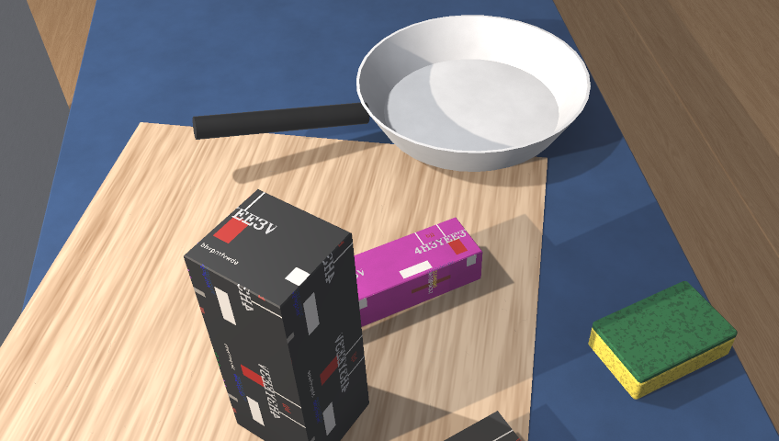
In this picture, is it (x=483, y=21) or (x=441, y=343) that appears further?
(x=483, y=21)

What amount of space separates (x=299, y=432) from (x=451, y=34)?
53.4 centimetres

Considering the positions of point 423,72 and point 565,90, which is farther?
point 423,72

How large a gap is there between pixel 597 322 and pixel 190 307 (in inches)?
13.37

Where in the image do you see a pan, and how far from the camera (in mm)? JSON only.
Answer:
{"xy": [448, 94], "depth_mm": 896}

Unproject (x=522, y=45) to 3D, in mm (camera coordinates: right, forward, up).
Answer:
(149, 918, 196)

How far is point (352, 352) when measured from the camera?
0.564 metres

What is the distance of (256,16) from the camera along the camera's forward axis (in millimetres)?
1034

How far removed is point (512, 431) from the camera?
1.923ft

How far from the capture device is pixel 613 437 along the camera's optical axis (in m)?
0.603

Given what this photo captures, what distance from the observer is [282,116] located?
791mm

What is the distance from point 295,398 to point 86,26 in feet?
7.664

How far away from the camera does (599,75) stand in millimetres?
2276

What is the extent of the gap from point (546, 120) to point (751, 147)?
1399mm

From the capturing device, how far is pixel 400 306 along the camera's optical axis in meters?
0.686

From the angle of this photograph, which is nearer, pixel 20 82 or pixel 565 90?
pixel 565 90

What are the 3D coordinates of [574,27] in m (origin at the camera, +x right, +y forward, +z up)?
(0.554, 2.453, 0.579)

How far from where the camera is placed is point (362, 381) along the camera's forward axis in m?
0.600
